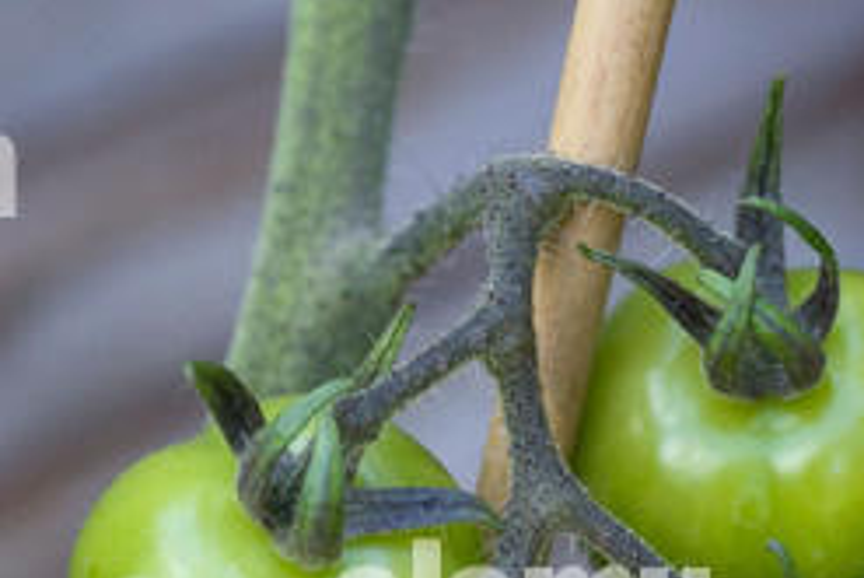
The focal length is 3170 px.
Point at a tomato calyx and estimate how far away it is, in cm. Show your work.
Location: (750, 289)
Edges: (750, 401), (778, 78)
Span in the image = √((778 − 750)² + (401 − 78)²) = 324 px
Actual span ≈ 3.9 cm
Distance = focal length × actual span / span in the image = 3170 × 3.9 / 324 = 38.2 cm
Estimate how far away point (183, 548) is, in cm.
36.8
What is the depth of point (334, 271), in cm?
45.1
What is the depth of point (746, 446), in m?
0.39
